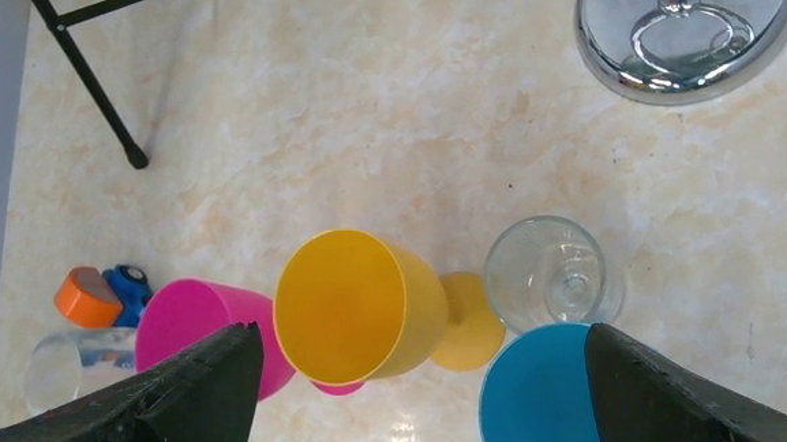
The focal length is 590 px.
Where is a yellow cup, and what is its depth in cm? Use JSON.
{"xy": [359, 302], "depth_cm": 34.9}
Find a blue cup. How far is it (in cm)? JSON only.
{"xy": [536, 411], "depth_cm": 27.0}
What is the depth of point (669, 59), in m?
0.401
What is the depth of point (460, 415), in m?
0.446
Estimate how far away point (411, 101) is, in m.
0.504
